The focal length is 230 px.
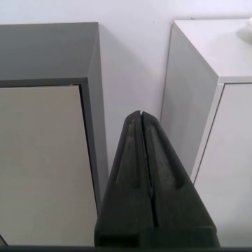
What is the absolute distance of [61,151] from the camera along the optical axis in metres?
0.349

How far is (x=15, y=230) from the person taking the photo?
0.504 m

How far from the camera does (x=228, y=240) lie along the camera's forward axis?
588mm

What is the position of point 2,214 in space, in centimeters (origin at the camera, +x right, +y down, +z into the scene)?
(-25.0, 17.9, 46.0)

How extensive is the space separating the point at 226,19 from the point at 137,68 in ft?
0.701

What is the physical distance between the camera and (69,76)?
0.282 metres

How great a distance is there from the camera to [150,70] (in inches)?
22.14

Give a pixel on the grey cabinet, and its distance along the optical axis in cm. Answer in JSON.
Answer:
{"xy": [5, 48], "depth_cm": 36.4}

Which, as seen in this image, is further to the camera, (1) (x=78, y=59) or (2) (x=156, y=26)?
(2) (x=156, y=26)

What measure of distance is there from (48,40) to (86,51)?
0.093 metres

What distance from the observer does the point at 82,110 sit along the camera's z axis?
0.303 meters

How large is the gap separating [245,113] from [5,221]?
0.496 metres

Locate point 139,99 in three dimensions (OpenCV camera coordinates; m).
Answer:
(0.032, -0.071, 0.613)

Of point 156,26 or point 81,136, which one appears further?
point 156,26

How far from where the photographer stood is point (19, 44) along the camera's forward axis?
378 millimetres

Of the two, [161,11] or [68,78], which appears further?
[161,11]

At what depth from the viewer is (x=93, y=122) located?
0.330 metres

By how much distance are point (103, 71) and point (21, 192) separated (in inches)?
12.58
